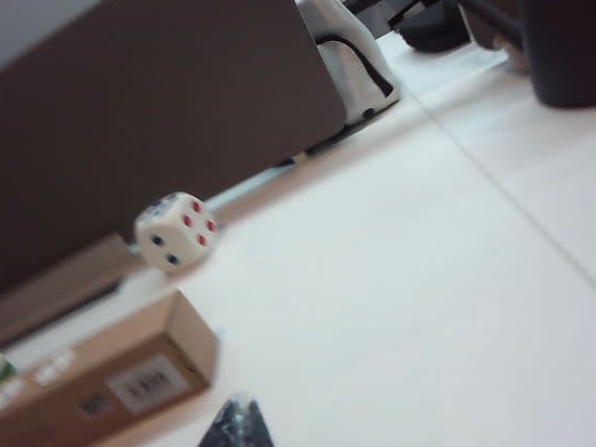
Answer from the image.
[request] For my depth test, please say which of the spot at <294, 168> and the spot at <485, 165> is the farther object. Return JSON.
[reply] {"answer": "spot at <294, 168>"}
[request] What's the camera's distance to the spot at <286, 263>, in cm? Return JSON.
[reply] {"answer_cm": 53.5}
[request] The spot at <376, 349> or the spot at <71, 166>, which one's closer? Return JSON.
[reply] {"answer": "spot at <376, 349>"}
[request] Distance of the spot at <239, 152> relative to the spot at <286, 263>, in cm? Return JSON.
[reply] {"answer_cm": 29.9}
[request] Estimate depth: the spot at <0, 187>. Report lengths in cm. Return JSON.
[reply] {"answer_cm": 79.8}
